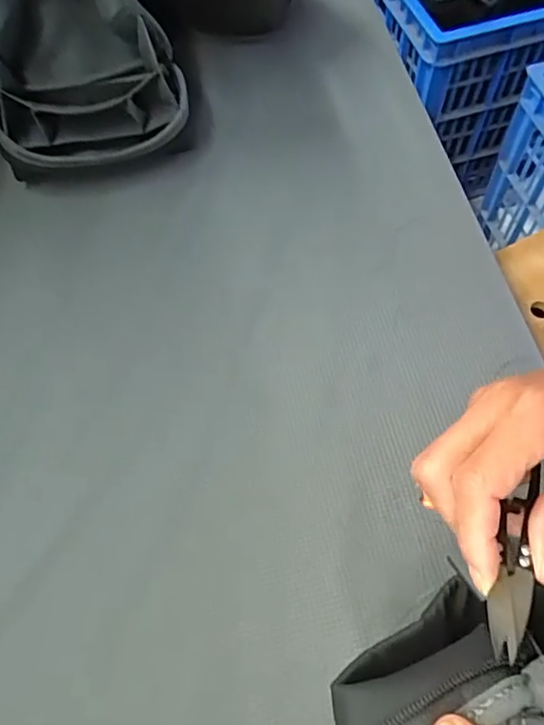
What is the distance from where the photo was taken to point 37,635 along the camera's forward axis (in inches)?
13.39

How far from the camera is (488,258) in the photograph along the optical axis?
1.458 feet

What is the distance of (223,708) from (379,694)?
0.16 metres

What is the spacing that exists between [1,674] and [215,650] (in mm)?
124

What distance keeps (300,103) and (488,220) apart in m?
0.89

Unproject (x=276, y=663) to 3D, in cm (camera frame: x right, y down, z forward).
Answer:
(0.3, 18.0, 33.6)

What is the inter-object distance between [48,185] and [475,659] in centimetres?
49.8

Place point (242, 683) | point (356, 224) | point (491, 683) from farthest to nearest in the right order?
1. point (356, 224)
2. point (242, 683)
3. point (491, 683)

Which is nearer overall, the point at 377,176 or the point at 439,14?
the point at 377,176

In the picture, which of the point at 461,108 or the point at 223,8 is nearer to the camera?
the point at 223,8

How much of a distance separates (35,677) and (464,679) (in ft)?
0.83

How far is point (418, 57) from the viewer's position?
1.18m

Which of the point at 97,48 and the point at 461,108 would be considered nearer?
the point at 97,48

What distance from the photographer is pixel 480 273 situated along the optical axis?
1.458 feet

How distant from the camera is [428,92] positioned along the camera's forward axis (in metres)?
1.17

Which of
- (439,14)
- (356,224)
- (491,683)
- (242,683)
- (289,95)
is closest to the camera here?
(491,683)

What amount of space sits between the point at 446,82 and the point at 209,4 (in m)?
0.75

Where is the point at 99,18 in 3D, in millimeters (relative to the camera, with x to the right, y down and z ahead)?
(-152, -304, 503)

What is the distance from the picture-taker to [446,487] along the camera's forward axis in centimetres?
22.1

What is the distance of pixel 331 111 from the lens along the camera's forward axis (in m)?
0.55

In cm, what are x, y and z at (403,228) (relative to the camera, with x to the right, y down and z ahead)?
(11.2, -11.4, 47.7)

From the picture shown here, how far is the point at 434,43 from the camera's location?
1071 millimetres

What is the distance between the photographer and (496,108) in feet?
4.12
